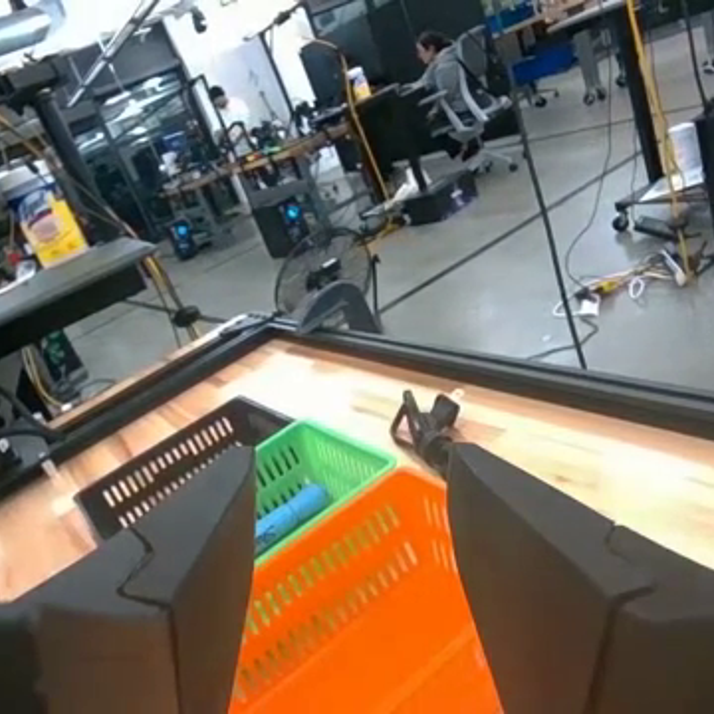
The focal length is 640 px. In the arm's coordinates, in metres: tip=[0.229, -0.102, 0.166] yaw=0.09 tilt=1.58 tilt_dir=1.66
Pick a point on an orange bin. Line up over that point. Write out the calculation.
Orange bin: at (361, 643)
Going straight down, the gripper lands: below the image
Gap right in the image ≈ -0.047 m
Gap up in the image ≈ 0.153 m
Image right, in the arm's axes = (cos(yaw), sin(yaw)) = (cos(0.09), sin(0.09)) = (0.996, 0.090)
Image up, in the arm's axes = (-sin(yaw), cos(yaw)) = (-0.090, 0.996)
Move = gap right × image right + gap up × image up = -0.047 × (0.996, 0.090) + 0.153 × (-0.090, 0.996) = (-0.061, 0.148) m
New position = tip + move = (0.229, -0.102) + (-0.061, 0.148) = (0.168, 0.046) m
Length of the move = √((-0.061)² + 0.148²) = 0.160 m
Already lined up (within 0.02 m)? 0.160 ≥ 0.02, so no
